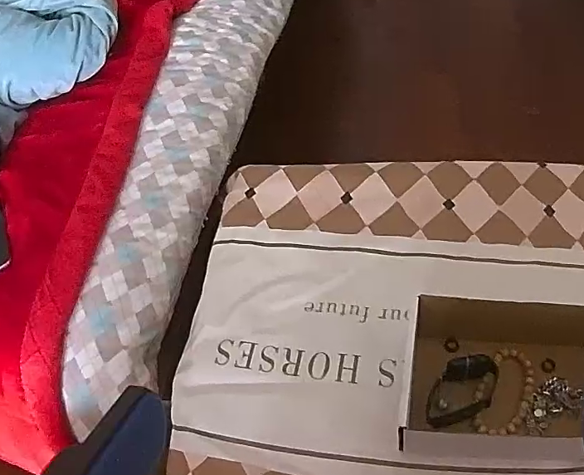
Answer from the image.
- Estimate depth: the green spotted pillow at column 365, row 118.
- There isn't a green spotted pillow in this view.
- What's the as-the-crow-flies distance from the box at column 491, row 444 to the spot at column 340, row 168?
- 38.6 cm
